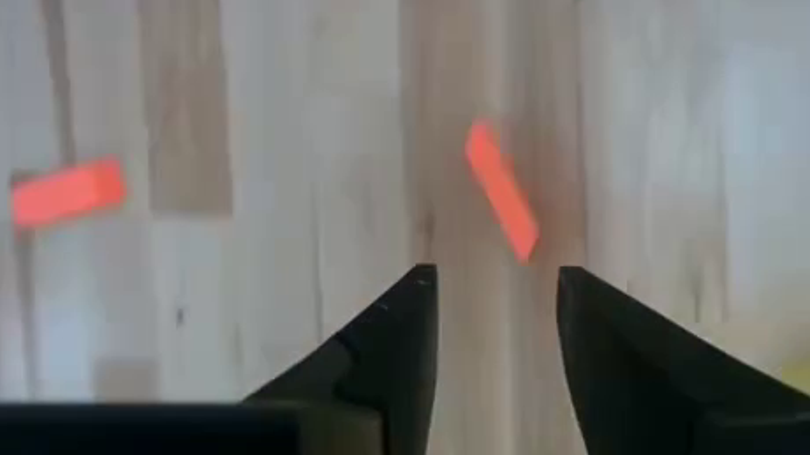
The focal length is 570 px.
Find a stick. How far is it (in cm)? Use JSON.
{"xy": [500, 189], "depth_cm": 24.6}
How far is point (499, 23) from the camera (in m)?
0.242
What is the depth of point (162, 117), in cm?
28.0
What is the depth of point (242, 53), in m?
0.269
